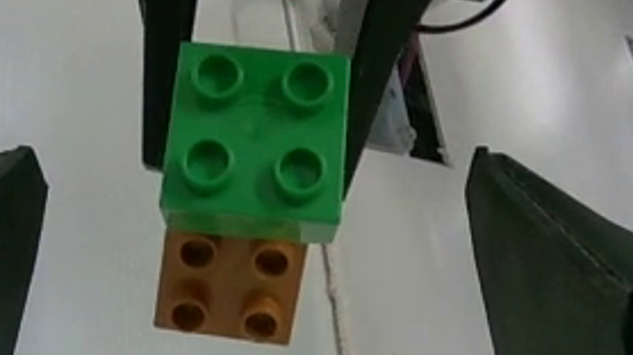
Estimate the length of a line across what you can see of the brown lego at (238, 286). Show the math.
Physical span ≈ 2.7 cm
Opposite edges: (159, 276), (297, 295)
Apparent span = √((297 - 159)² + (295 - 276)²) = 139 px
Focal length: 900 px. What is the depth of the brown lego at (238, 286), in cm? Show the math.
Distance from the camera = focal length · physical span / apparent span = 900 · 2.7 / 139 = 17.5 cm
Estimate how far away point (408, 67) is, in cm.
59.6
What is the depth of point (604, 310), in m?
0.09
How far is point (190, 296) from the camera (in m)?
0.17
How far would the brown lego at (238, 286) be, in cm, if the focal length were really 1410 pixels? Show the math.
Distance from the camera = focal length · physical span / apparent span = 1410 · 2.7 / 139 = 27.4 cm
